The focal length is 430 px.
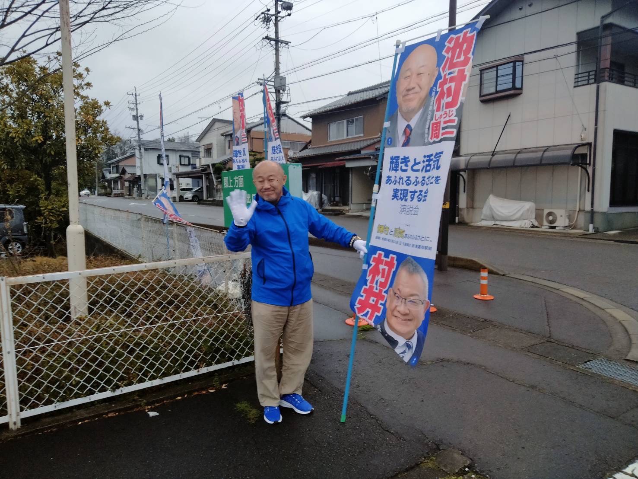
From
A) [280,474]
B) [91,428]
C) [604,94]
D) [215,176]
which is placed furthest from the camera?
[215,176]

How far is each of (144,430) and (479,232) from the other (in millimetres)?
14197

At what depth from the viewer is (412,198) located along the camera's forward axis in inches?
111

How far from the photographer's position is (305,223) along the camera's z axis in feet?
10.3

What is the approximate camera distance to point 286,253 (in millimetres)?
2949

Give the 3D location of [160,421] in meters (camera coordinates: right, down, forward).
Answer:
(-1.13, 1.30, 3.08)

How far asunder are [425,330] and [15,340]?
2.81 meters

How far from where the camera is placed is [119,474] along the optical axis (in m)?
2.53

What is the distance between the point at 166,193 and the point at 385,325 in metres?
5.13

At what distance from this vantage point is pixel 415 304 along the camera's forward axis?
2844 mm

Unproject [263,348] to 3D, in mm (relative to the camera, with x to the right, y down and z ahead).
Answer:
(-391, 771, 3061)

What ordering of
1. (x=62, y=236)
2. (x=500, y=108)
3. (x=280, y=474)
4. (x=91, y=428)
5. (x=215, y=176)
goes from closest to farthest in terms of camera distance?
1. (x=280, y=474)
2. (x=91, y=428)
3. (x=62, y=236)
4. (x=500, y=108)
5. (x=215, y=176)

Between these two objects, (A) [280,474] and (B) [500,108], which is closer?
(A) [280,474]

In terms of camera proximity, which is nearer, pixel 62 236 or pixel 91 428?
pixel 91 428

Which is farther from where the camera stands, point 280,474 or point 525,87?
point 525,87

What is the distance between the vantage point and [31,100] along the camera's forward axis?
8.18m

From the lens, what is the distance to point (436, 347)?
4.64 meters

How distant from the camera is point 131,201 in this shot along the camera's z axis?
1647 inches

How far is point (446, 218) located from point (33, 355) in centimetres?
726

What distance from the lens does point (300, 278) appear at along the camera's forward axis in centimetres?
302

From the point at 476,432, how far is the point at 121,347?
2.77 meters

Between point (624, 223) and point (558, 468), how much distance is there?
15.7 meters

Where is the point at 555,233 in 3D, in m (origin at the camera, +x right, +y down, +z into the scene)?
(7.90, -0.21, 14.48)
